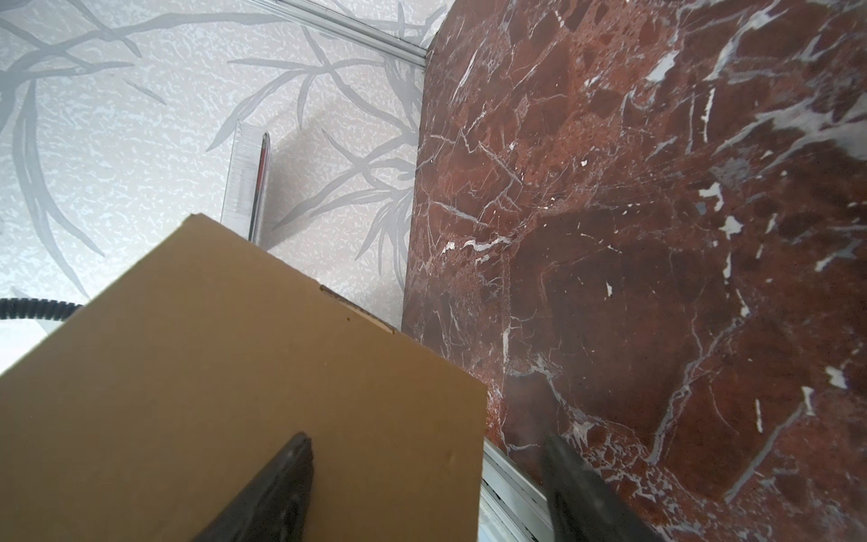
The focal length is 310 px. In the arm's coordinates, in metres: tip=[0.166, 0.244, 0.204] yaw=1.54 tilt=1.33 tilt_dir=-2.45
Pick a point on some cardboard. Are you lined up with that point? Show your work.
Cardboard: pixel (212, 358)
Going straight down, the gripper lands at: (764, 423)
Gap right in the image ≈ -0.013 m
Gap up in the image ≈ 0.025 m
Image right, in the arm's axes = (cos(yaw), sin(yaw)) = (cos(1.54), sin(1.54)) = (0.031, 1.000)
Image up, in the arm's axes = (-sin(yaw), cos(yaw)) = (-1.000, 0.031)
Move = gap right × image right + gap up × image up = -0.013 × (0.031, 1.000) + 0.025 × (-1.000, 0.031) = (-0.025, -0.012) m
Target = tip + move = (0.166, 0.244) + (-0.025, -0.012) = (0.141, 0.232) m
Length of the move = √((-0.025)² + (-0.012)²) = 0.028 m
Lined up (within 0.02 m)? 0.028 ≥ 0.02, so no
